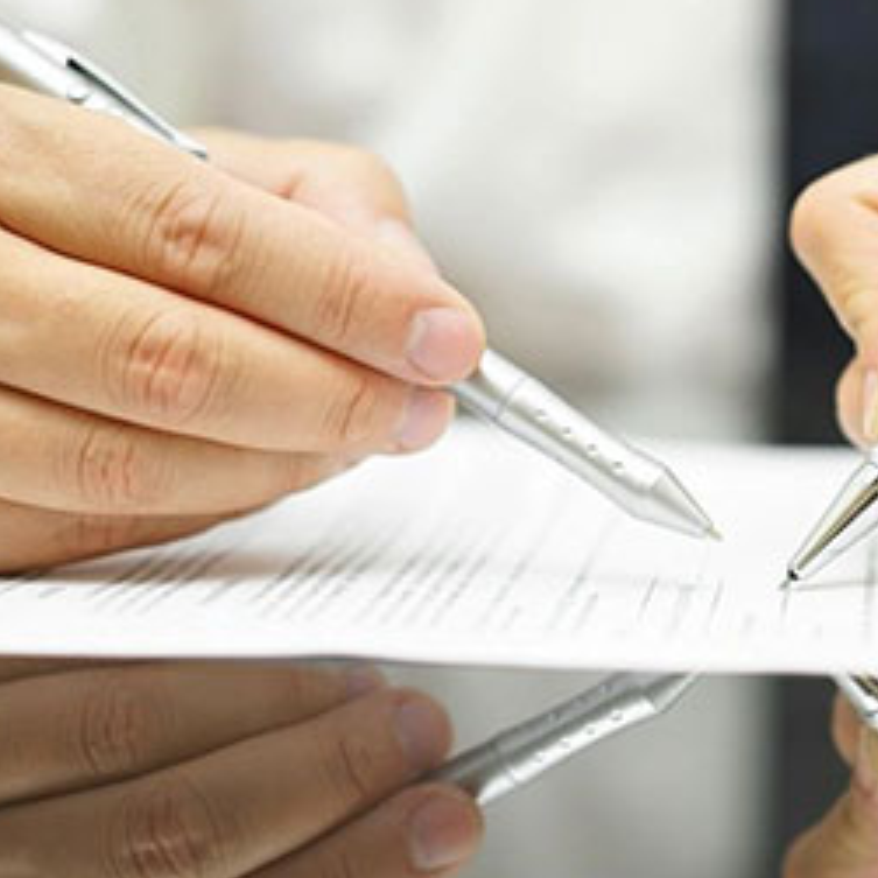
Q1. Out of the silver pen at x=473, y=393 and the spot at pixel x=592, y=799, which one is the farther away?
A1. The silver pen at x=473, y=393.

Q2. Next, the distance between the pen clip at x=113, y=92 and the silver pen at x=473, y=393. I need it in millimeters.
A2. 78 millimeters.

Q3. What distance separates the spot at pixel x=278, y=267 from the camera? I need it in millimeters.
A3. 470 millimeters.

Q4. How far is the pen clip at x=113, y=92 from me, looking through this camera? I need it in millimeters.
A4. 505 millimeters.

Q5. What's the camera's distance to the spot at pixel x=257, y=358? I need it in millimeters.
A5. 472 millimeters.

Q6. If you stretched a string from the spot at pixel x=257, y=358 straight to the spot at pixel x=620, y=680, how long would it be? I need it in millimeters.
A6. 84 millimeters.

Q7. In three-dimensional space, how far apart are the spot at pixel x=592, y=799 and the spot at pixel x=278, y=267? I need it in millimeters.
A7. 116 millimeters.

